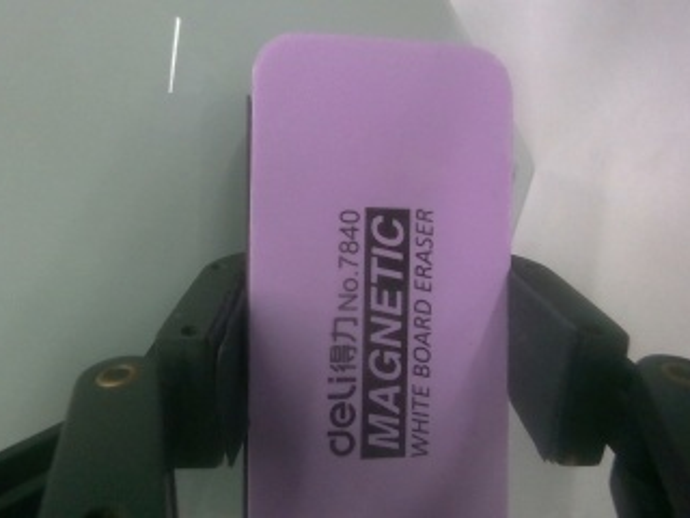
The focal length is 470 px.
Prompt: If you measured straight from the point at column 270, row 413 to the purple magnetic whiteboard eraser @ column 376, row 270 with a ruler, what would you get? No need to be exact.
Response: About 3 cm.

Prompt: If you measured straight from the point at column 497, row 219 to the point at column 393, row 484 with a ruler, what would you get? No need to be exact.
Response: About 5 cm.

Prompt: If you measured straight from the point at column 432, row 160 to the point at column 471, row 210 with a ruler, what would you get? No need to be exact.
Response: About 1 cm.

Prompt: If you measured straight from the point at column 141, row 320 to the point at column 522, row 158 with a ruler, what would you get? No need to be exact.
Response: About 18 cm.

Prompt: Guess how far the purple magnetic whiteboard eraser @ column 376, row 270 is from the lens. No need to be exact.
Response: About 8 cm.

